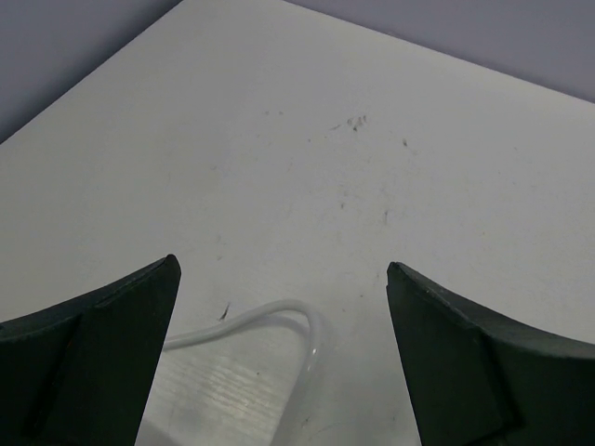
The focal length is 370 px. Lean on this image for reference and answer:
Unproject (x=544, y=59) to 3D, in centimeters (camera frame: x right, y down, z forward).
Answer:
(27.3, -18.3, 39.5)

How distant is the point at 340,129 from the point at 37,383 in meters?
0.306

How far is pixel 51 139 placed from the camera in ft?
0.943

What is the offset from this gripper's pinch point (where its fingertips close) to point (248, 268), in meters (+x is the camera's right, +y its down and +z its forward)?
(-0.027, 0.011, 0.100)

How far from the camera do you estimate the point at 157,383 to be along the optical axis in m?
0.203

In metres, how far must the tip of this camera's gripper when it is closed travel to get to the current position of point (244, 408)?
0.102

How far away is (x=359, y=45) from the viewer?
0.419 metres

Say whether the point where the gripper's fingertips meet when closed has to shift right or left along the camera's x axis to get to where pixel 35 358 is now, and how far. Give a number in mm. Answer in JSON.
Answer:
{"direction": "left", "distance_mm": 44}

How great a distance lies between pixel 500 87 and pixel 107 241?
1.408 feet

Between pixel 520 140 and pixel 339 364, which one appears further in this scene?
pixel 520 140

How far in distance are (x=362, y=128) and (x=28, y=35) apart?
28.5 cm

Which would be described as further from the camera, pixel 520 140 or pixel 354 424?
pixel 520 140

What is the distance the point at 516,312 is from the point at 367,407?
132mm

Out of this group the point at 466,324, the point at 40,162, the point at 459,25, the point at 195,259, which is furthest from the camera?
the point at 459,25

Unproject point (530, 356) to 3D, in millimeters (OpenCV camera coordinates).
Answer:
(39, 22, 60)

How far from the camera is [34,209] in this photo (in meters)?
0.252

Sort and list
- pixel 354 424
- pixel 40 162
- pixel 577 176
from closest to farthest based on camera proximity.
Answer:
pixel 354 424 → pixel 40 162 → pixel 577 176

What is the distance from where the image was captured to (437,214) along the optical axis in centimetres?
29.7

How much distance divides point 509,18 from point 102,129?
41.7 cm

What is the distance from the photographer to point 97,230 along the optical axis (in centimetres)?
24.9

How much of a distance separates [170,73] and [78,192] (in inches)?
6.07

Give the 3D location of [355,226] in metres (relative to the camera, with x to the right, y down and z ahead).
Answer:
(0.046, 0.001, 0.280)

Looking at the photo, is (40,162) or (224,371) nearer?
(224,371)

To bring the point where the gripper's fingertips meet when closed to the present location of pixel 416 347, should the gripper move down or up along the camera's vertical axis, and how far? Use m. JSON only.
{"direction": "down", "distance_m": 0.021}

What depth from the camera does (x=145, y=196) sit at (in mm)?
269

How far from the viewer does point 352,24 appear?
440 mm

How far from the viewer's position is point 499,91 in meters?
0.404
